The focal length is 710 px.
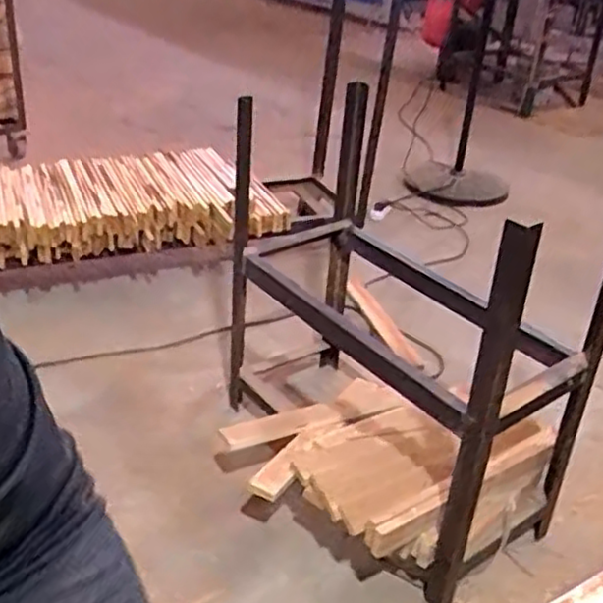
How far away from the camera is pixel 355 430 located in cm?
159.1

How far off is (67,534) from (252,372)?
61.86 inches

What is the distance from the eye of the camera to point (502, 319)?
4.231 ft

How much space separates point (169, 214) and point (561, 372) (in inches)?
51.63

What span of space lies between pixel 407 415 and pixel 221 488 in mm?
439

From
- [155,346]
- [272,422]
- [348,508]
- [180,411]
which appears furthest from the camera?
[155,346]

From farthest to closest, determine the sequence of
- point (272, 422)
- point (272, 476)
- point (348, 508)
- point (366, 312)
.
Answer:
1. point (366, 312)
2. point (272, 422)
3. point (272, 476)
4. point (348, 508)

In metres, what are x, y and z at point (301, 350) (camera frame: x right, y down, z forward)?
(0.001, 0.135, 2.002)

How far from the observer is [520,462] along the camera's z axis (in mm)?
1399

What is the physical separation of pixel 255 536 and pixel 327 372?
0.555m

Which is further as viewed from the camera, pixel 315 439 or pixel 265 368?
pixel 265 368

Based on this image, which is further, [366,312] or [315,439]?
[366,312]

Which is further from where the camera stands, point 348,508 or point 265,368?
point 265,368

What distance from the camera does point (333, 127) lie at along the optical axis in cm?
283.6

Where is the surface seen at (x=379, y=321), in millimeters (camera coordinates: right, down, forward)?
(247, 63, 2275)

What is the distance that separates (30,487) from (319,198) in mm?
2351

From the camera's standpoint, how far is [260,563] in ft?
4.776

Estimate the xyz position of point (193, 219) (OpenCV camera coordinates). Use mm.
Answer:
(-334, -254, 2191)

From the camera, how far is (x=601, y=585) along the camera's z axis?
0.576 meters

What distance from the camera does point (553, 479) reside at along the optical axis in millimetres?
1366

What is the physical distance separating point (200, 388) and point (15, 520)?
1.576m

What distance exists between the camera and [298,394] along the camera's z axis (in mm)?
1918

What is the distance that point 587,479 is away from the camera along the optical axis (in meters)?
1.576
